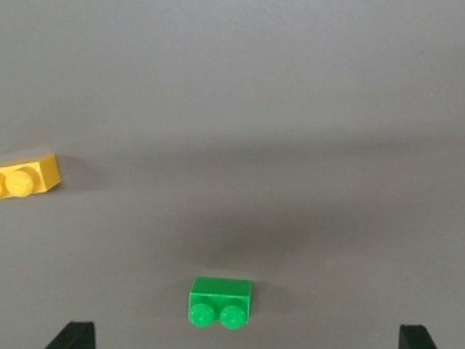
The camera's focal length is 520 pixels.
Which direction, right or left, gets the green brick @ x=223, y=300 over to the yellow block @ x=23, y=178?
left
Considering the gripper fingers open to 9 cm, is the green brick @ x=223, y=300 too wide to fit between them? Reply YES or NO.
NO
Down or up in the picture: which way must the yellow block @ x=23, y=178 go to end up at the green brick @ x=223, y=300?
down
